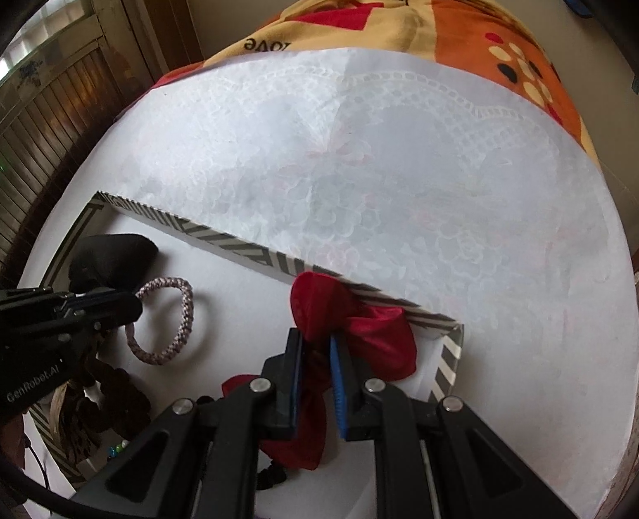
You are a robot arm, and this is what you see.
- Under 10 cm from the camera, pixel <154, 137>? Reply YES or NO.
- NO
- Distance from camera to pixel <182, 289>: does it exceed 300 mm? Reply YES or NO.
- NO
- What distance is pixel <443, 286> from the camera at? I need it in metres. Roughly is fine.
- About 0.15 m.
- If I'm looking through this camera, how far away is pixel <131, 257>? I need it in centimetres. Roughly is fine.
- The camera is 15 cm from pixel <131, 257>.
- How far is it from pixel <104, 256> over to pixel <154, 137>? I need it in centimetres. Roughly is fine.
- It comes to 15 cm.
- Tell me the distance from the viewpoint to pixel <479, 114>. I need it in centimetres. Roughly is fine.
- Approximately 15 cm.
